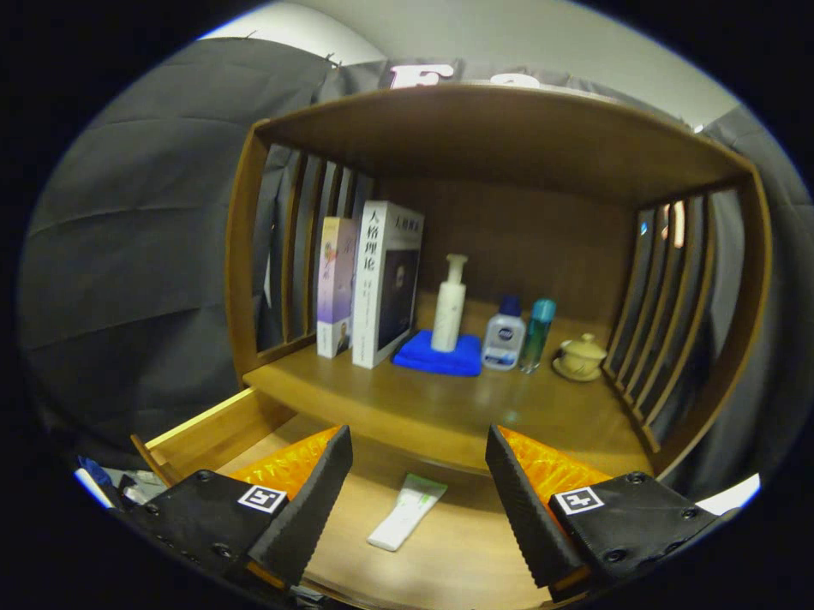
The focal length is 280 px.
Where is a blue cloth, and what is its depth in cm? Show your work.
Position in the image: (449, 362)
Edges: (401, 348), (480, 357)
Size in the image = √((480 - 401)² + (357 - 348)²) = 80 px
Physical size ≈ 12.5 cm
Depth = focal length · physical size / size in the image = 280 · 12.5 / 80 = 43.8 cm
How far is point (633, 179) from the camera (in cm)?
26.8
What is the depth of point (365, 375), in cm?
38.0
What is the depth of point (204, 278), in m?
0.64
